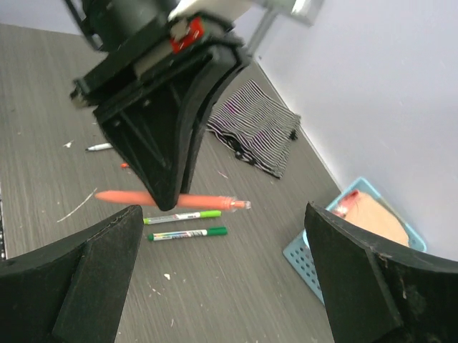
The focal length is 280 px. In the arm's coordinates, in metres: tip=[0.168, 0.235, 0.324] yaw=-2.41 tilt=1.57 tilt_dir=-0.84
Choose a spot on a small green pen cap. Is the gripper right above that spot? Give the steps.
Small green pen cap: pixel (213, 231)
Where the gripper would land: (118, 324)
Offset right in the image: about 0.123 m
Offset up in the image: about 0.157 m
Image right, in the arm's axes = (cos(yaw), sin(yaw)) = (cos(-2.41), sin(-2.41)) = (-0.744, -0.668)
Image up, in the arm's axes = (-sin(yaw), cos(yaw)) = (0.668, -0.744)
Move = offset right * image right + offset up * image up = 0.123 * (-0.744, -0.668) + 0.157 * (0.668, -0.744) = (0.013, -0.199) m
Goal = tip + move = (0.168, 0.235) + (0.013, -0.199) = (0.181, 0.036) m
Distance to move = sqrt(0.013^2 + (-0.199)^2) = 0.199 m
Lined up (within 0.02 m)? 0.199 >= 0.02, so no
